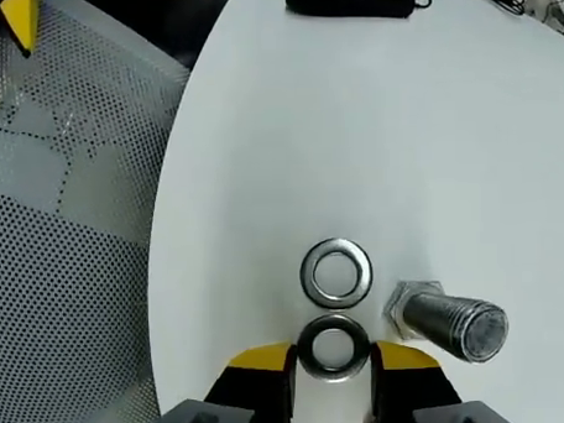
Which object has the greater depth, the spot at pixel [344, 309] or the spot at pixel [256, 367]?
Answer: spot at pixel [344, 309]
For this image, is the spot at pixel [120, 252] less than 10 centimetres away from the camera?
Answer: No
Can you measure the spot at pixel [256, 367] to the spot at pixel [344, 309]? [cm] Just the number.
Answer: 5.8
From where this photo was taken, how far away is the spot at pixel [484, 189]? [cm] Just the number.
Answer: 12.2
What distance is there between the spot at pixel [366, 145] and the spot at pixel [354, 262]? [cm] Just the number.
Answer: 6.7
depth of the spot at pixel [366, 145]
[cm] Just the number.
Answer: 14.1
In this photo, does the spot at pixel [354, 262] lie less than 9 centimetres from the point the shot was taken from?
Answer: No
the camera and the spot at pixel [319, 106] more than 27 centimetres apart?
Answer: No
